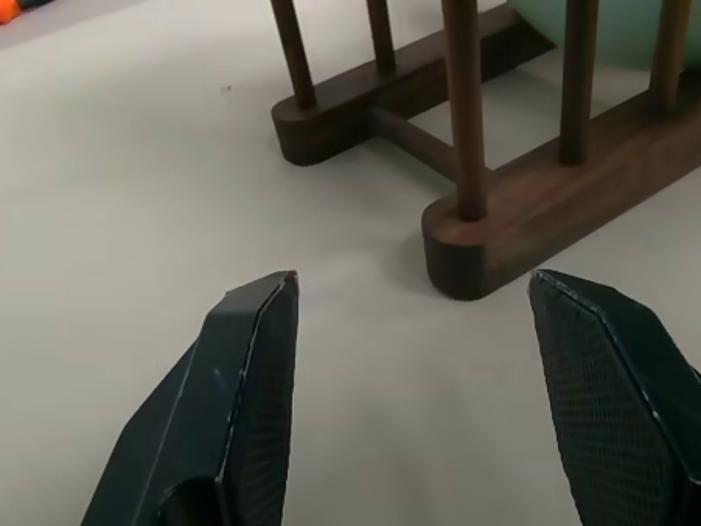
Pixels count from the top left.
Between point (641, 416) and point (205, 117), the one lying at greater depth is point (205, 117).
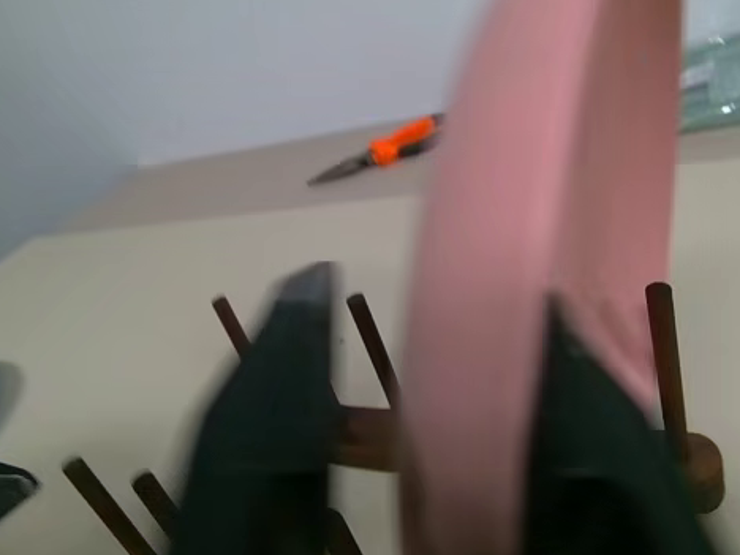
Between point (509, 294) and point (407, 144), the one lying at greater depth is point (407, 144).
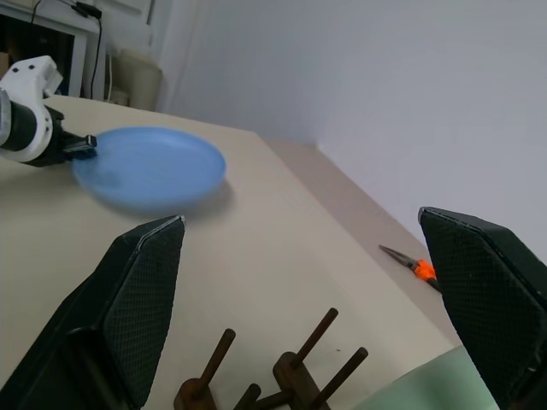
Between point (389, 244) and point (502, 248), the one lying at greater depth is point (389, 244).
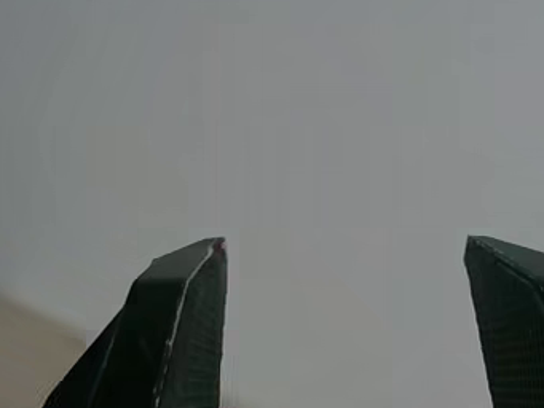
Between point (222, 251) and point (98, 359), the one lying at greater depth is point (222, 251).
